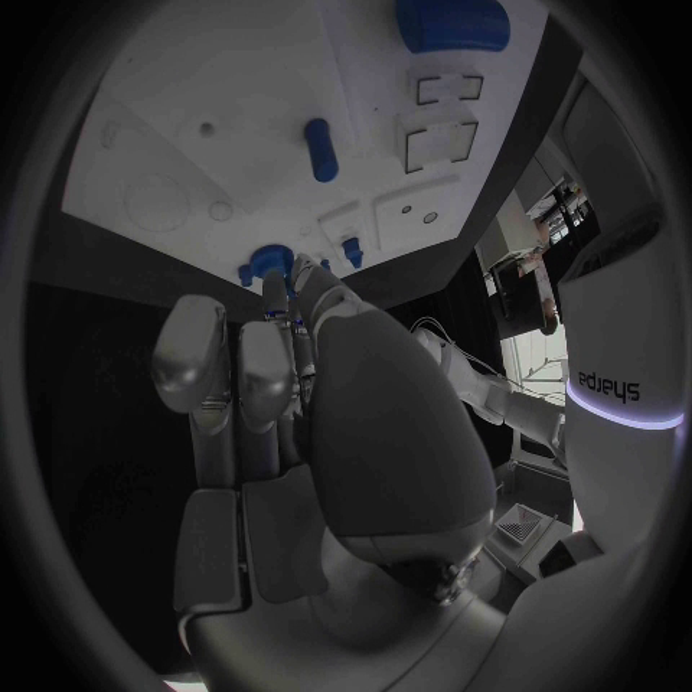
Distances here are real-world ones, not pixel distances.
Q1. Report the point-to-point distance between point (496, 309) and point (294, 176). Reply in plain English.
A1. Around 1670 millimetres, point to point.

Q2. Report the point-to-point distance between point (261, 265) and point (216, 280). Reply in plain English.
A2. Around 82 millimetres, point to point.

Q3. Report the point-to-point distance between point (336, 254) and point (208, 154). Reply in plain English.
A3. Around 210 millimetres, point to point.

